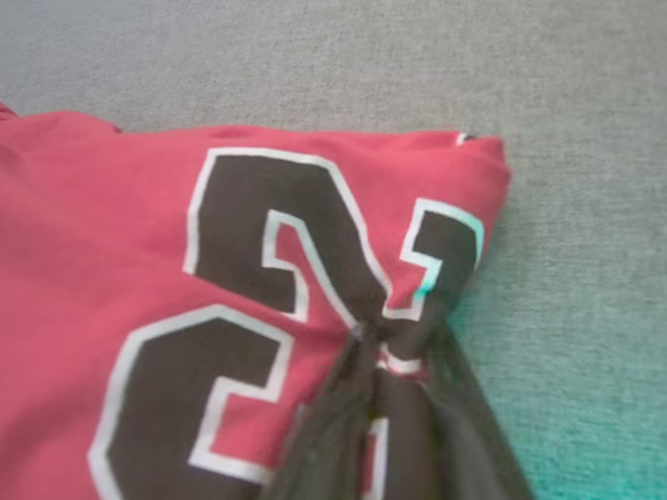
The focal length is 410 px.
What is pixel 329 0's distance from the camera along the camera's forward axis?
0.179m

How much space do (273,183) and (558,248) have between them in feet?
0.236

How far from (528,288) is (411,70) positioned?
86mm

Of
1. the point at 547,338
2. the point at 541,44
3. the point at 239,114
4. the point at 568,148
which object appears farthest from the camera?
the point at 239,114

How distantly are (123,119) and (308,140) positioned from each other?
10.2cm

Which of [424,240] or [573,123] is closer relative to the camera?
[424,240]

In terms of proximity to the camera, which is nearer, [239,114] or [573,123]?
[573,123]

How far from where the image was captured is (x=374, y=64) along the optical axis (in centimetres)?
14.8

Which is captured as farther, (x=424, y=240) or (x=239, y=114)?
(x=239, y=114)

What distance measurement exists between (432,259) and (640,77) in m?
0.090

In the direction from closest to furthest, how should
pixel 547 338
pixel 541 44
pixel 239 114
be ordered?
1. pixel 547 338
2. pixel 541 44
3. pixel 239 114

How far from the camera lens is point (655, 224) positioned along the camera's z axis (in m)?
0.090

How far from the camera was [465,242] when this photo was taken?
0.088 metres

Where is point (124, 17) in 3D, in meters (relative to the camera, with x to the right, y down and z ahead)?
(-0.104, -0.116, 0.233)

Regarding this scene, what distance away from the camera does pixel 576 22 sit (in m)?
0.131

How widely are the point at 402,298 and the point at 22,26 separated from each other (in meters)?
0.311

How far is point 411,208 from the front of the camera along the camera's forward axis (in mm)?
93

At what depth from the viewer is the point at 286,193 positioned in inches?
4.06

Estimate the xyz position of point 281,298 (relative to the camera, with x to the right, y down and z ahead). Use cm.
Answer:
(-1.1, 1.1, 9.4)

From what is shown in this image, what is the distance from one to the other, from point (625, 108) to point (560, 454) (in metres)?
0.096

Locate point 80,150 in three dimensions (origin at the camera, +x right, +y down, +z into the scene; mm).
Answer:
(-72, -28, 133)

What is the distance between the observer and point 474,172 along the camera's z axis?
9.4 cm

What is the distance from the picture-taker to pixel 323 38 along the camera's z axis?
16.5cm
